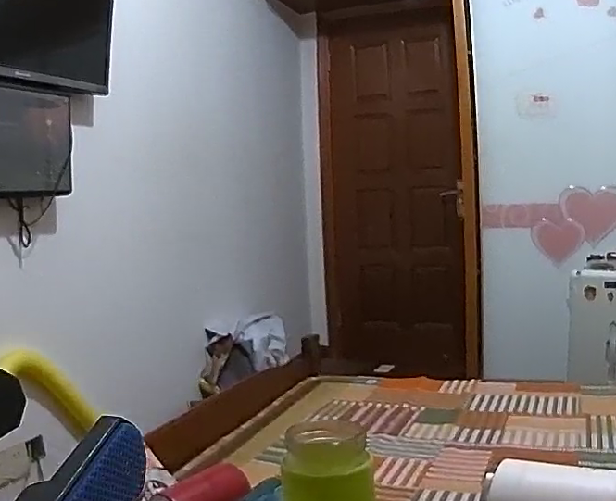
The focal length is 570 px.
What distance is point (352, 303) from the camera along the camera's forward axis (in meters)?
3.254

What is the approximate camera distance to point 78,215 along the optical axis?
168.7 centimetres

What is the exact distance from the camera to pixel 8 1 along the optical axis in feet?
4.205

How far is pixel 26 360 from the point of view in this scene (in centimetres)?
142.4

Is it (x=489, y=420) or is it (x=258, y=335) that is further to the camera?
(x=258, y=335)

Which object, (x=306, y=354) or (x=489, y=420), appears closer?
(x=489, y=420)

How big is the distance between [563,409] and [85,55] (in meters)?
1.670

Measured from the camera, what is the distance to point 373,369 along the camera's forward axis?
10.391ft

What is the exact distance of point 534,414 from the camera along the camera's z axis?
1.269m

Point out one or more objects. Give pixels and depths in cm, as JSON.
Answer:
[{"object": "white cup", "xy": [560, 496], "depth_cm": 42.7}]

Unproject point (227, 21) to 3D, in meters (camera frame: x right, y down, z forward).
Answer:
(-0.394, -1.055, 2.496)

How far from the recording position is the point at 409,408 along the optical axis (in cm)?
140.4

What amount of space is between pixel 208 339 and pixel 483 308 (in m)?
1.171

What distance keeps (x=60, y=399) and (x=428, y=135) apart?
2.267 m

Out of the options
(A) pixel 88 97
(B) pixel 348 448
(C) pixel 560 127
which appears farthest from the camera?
(C) pixel 560 127

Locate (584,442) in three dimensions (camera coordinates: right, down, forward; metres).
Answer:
(0.582, 0.412, 1.072)

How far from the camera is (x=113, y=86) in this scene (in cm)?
182.4

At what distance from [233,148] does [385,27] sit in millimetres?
1205
